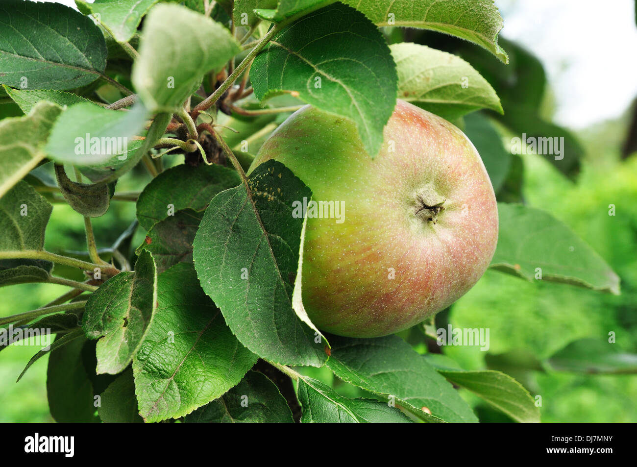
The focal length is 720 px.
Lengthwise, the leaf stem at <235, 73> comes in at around 0.041 m.
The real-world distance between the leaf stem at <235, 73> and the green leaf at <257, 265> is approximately 0.062 m.
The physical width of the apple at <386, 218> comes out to 0.071 m.
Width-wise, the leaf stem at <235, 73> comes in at 0.002 m.
